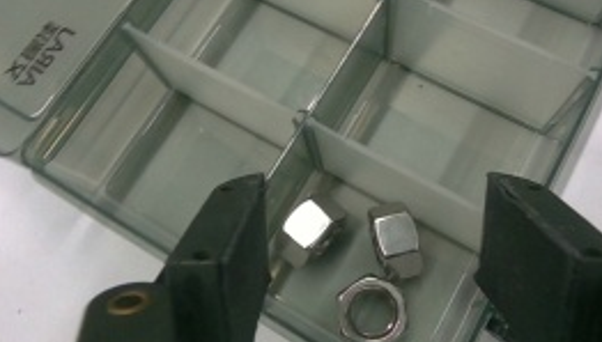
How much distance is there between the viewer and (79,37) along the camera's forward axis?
0.643ft

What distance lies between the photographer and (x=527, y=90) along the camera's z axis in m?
0.151

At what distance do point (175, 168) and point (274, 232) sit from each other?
0.044 metres

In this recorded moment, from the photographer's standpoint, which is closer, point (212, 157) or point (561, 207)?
point (561, 207)

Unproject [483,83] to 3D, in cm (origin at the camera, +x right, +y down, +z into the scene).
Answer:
(6.1, -2.9, 16.1)

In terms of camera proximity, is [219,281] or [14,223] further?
[14,223]

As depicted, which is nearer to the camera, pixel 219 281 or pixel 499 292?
pixel 219 281

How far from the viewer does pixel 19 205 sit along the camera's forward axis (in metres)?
0.186

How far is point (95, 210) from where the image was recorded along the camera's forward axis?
141 millimetres

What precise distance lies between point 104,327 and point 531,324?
0.066m

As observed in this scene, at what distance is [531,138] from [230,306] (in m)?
0.133

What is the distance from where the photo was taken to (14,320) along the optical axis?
174 mm

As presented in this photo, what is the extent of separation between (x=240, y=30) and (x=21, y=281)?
11.8cm

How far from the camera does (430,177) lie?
0.549 feet

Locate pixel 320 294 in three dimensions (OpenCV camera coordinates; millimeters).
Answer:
(7, 40, 161)

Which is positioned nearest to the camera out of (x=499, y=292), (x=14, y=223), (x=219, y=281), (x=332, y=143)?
(x=219, y=281)

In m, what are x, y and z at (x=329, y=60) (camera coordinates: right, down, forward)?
(0.011, -0.041, 0.185)

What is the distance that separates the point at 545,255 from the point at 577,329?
12mm

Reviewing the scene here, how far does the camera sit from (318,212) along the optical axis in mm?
148

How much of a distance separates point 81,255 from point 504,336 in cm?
13.9

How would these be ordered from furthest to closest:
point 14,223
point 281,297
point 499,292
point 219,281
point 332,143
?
1. point 14,223
2. point 281,297
3. point 332,143
4. point 499,292
5. point 219,281

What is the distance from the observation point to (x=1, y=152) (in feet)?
0.605

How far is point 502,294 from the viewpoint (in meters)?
0.092
